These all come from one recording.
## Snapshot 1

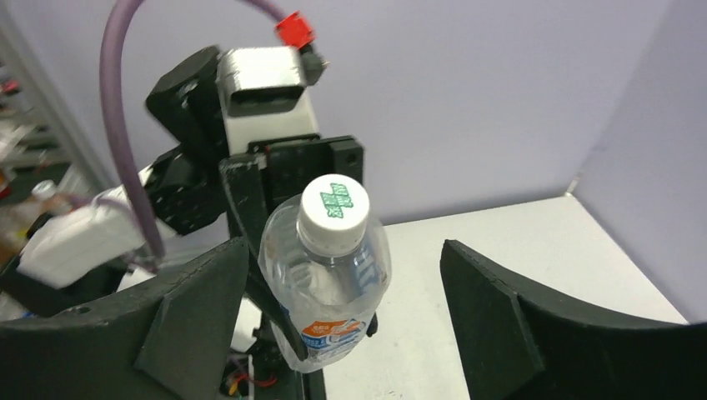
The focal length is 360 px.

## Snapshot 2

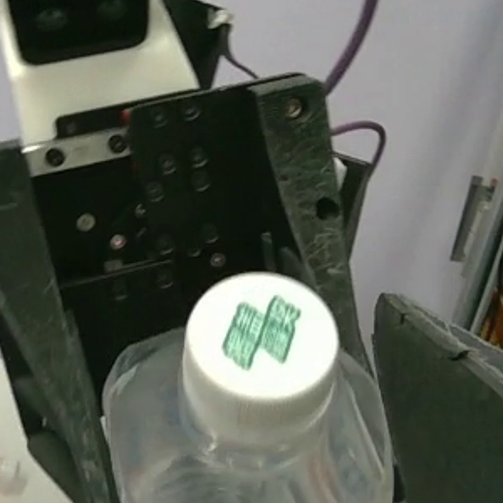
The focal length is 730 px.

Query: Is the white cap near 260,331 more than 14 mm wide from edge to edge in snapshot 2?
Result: Yes
